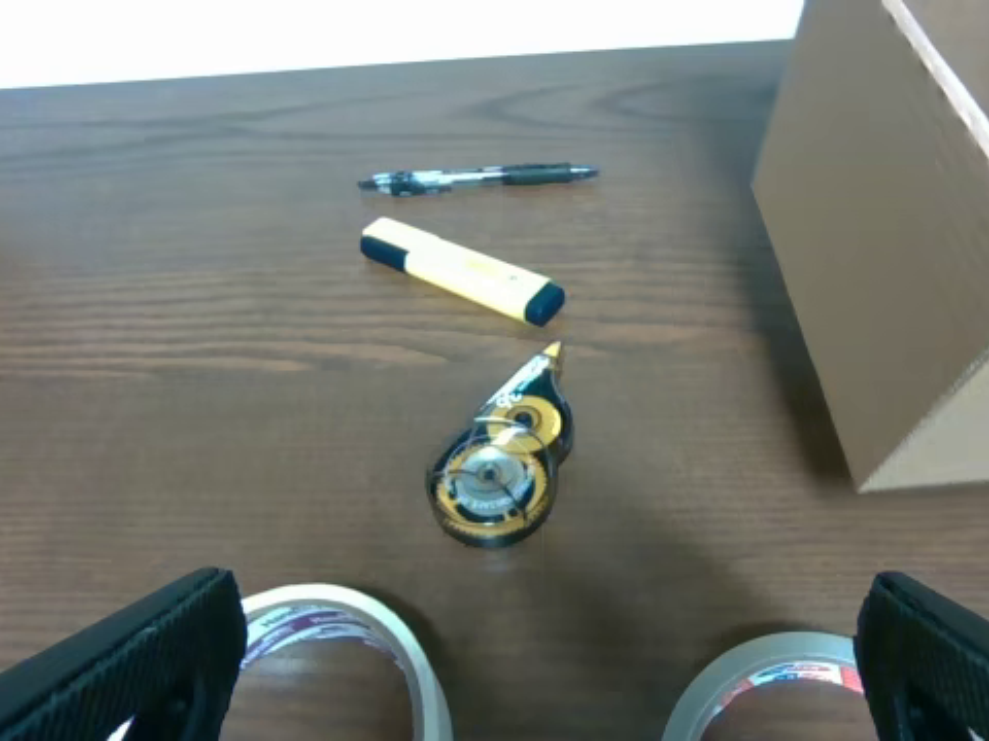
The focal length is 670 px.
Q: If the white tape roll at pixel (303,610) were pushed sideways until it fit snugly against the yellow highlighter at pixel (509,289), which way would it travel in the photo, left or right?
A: right
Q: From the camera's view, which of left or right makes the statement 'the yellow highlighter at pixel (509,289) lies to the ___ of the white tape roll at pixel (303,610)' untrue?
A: left
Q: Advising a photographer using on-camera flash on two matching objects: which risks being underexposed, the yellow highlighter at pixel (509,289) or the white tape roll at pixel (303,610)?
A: the yellow highlighter
